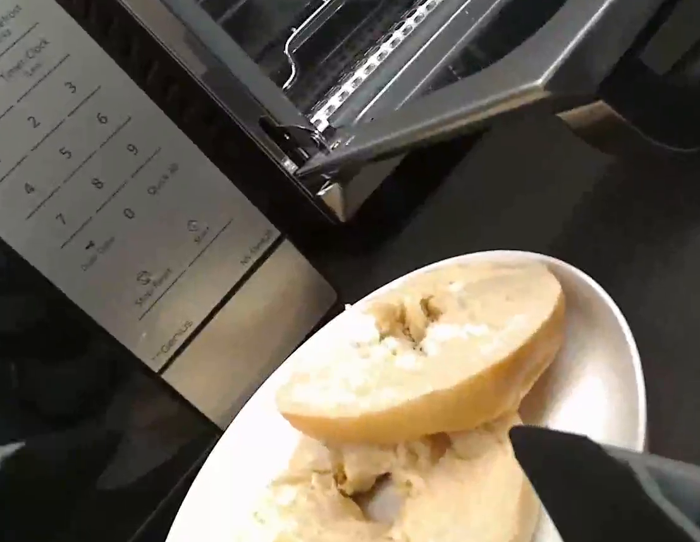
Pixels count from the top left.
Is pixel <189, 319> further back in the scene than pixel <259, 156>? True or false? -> False.
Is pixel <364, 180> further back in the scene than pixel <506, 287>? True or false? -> True.
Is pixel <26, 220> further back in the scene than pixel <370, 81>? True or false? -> False.
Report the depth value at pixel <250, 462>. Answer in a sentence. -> It's 235 millimeters away.
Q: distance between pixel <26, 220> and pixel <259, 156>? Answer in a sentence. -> I get 123 millimeters.
